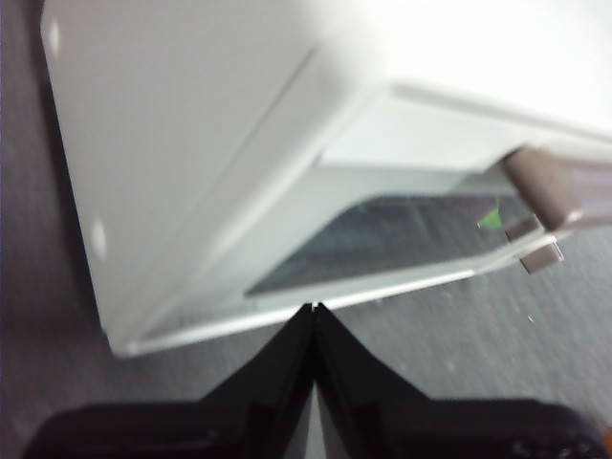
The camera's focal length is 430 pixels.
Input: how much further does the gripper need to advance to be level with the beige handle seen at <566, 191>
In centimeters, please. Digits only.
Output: 2.0
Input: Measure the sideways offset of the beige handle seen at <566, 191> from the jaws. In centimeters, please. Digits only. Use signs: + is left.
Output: -7.4
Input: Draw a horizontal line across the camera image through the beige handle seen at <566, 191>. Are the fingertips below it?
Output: yes
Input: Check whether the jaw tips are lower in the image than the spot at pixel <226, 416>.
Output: no
